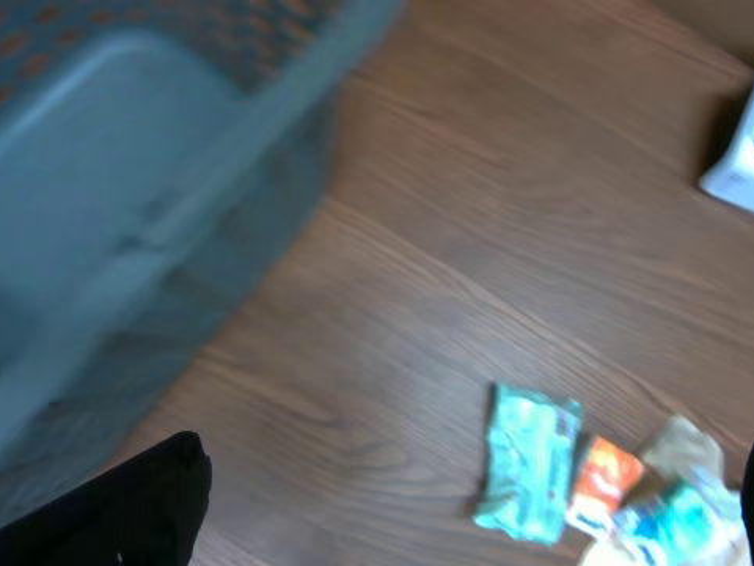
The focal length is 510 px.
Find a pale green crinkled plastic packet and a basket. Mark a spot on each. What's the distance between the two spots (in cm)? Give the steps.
Pale green crinkled plastic packet: at (536, 423), depth ~ 43.0 cm
Basket: at (142, 110), depth ~ 41.5 cm
Difference in the image plane ~ 41.6 cm
Depth difference = 43.0 - 41.5 = 1.5 cm
Total distance = sqrt(difference in the image plane**2 + depth difference**2) = sqrt(41.6**2 + 1.5**2) = 41.6 cm
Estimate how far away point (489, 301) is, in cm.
46.8
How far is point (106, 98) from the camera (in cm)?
41.0
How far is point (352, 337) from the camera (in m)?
0.44
